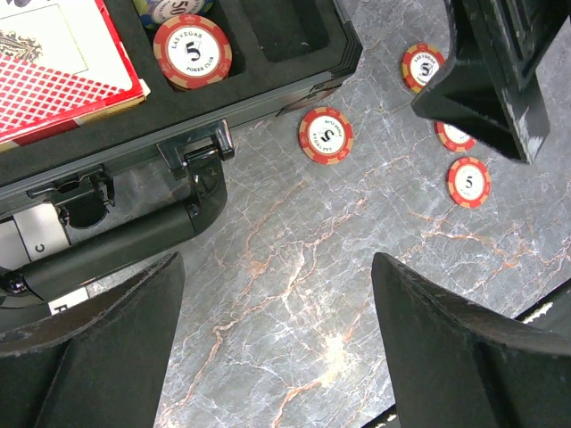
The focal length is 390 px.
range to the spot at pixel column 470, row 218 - 30.1 cm
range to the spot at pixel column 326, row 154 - 26.5 cm
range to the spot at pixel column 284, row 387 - 25.3 cm
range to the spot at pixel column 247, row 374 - 24.7 cm
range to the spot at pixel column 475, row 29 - 13.5 cm
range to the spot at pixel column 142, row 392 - 10.2 cm
